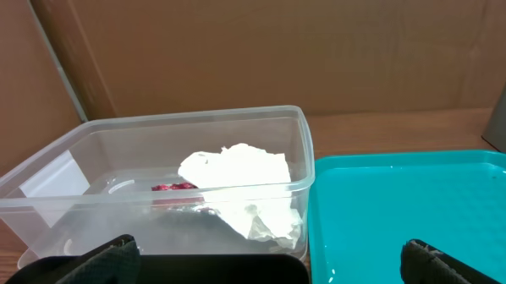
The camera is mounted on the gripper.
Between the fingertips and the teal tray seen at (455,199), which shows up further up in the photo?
the teal tray seen at (455,199)
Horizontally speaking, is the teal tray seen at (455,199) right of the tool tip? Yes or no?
yes
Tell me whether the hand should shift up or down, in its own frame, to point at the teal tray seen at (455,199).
down
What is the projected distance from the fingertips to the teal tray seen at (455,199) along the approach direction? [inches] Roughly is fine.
8in
